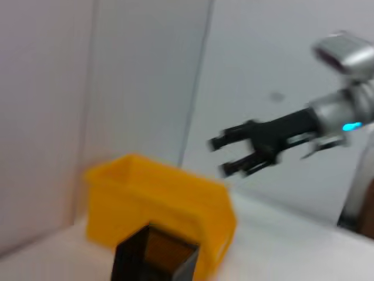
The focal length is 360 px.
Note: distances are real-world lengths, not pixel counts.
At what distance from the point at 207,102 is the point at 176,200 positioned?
13.96 inches

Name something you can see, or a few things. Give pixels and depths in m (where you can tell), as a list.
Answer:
- trash can (163,187): 0.624 m
- pen holder (152,258)

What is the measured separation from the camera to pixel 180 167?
3.164ft

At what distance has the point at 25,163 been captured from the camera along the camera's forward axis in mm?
484

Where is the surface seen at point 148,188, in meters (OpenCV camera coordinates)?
(-0.068, 0.086, 0.633)

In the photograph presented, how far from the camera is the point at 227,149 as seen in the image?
903 millimetres

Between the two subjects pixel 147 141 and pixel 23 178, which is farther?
pixel 147 141

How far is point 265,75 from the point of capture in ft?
2.748

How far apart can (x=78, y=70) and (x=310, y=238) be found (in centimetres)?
55.7

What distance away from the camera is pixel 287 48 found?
80.9 centimetres

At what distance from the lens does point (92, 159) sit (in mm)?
605

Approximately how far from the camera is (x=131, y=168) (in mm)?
640

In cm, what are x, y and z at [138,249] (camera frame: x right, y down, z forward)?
(-5.8, 13.2, 43.3)

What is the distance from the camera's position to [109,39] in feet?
1.844

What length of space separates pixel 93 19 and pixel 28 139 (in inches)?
7.63

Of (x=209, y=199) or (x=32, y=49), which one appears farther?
(x=209, y=199)

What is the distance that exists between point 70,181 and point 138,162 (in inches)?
4.75
